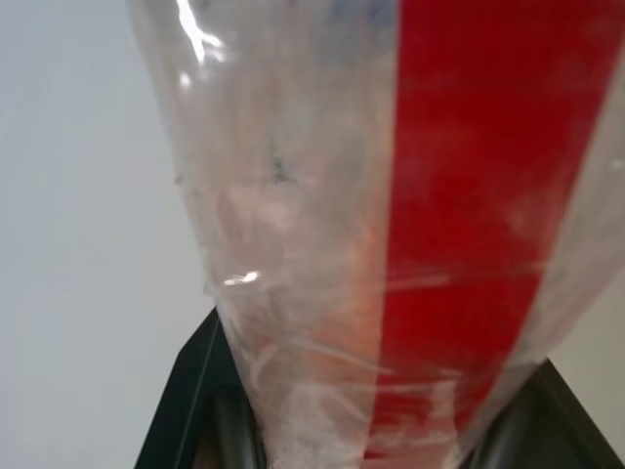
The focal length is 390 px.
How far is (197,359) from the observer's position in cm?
6.8

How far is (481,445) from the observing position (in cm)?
7.0

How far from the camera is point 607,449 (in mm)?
63

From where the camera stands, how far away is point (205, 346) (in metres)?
0.070

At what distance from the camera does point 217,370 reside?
0.213 ft

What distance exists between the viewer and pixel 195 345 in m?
0.071

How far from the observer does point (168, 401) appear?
0.062m

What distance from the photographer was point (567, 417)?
0.214 feet
